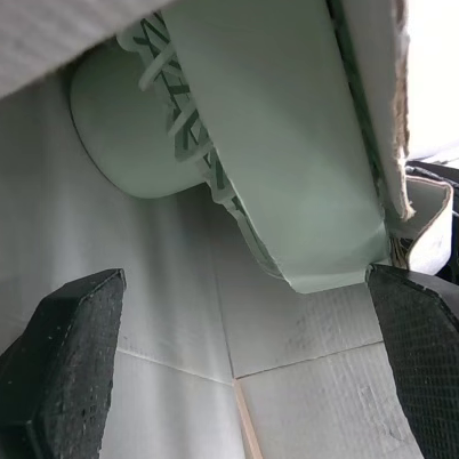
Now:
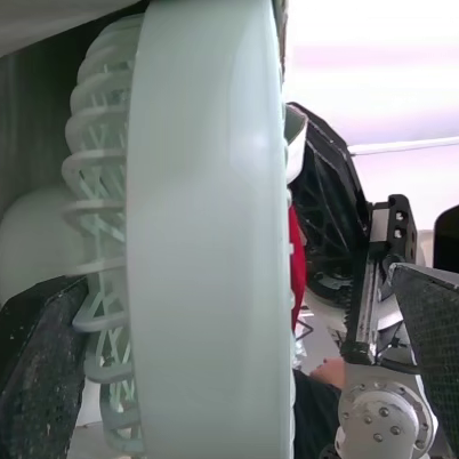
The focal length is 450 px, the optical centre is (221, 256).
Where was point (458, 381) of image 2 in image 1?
on the gripper
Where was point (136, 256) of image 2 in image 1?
moved
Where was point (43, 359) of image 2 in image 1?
on the gripper
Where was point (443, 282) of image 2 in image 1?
on the gripper
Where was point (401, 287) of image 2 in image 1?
on the gripper
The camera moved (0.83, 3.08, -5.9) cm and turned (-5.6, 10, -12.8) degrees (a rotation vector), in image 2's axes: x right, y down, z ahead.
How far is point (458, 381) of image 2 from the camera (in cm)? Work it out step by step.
Same point in image 1: it moves with the camera, so can't triangulate
Estimated depth: about 7.6 cm
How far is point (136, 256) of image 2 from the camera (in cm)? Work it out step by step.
Same point in image 1: it moved, so can't triangulate
Estimated depth: about 6.6 cm
